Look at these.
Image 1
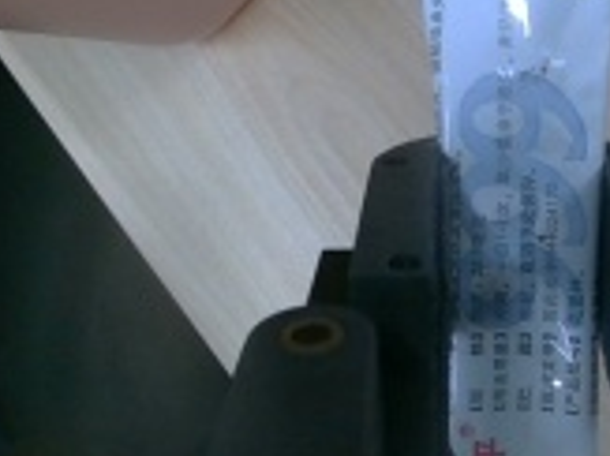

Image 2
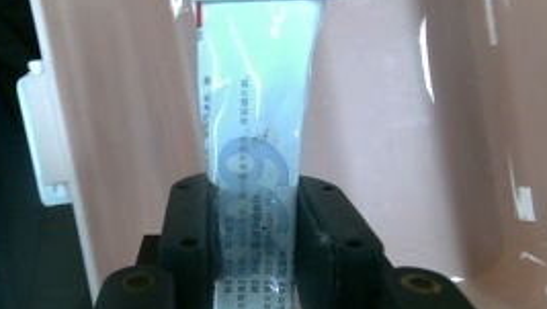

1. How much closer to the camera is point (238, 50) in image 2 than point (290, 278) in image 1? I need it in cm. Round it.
14 cm
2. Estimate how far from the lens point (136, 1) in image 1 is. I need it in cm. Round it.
Around 19 cm
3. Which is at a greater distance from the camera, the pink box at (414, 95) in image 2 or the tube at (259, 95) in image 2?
The pink box
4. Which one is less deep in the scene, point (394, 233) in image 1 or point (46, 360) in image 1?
Point (394, 233) in image 1
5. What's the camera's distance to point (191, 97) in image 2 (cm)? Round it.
Around 23 cm
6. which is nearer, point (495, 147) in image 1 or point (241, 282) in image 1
Point (495, 147) in image 1
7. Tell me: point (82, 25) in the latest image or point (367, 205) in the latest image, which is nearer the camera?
Point (82, 25) in the latest image
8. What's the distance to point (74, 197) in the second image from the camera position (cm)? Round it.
Around 12 cm
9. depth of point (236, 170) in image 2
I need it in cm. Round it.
Around 9 cm
